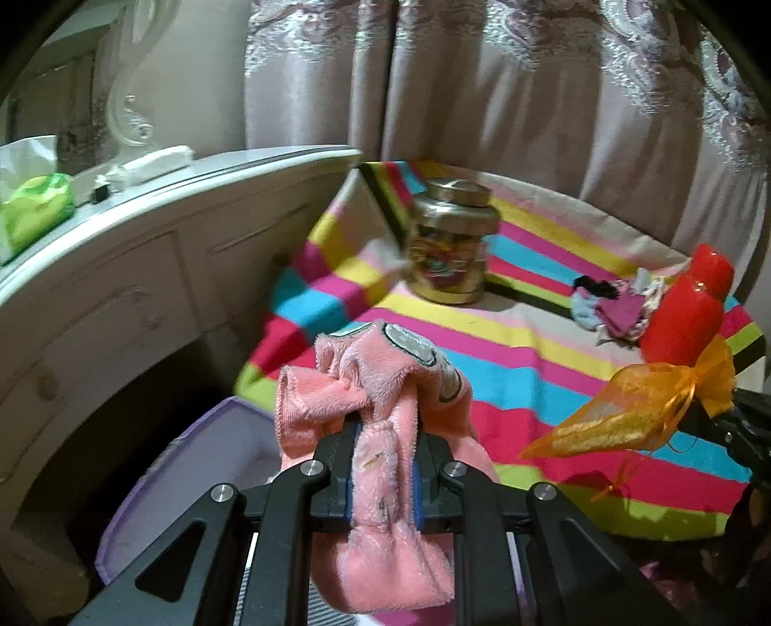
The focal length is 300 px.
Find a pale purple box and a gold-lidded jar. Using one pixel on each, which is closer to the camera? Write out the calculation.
Pale purple box: at (192, 443), depth ~ 22.6 cm
Gold-lidded jar: at (450, 241), depth ~ 37.5 cm
Comparison: 22.6 < 37.5
Answer: pale purple box
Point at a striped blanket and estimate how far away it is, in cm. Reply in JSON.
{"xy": [530, 375], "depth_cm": 32.0}
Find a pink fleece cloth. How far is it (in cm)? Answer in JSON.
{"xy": [376, 385], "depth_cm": 10.8}
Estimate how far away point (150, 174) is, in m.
0.303
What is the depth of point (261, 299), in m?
0.409
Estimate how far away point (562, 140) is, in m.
0.449
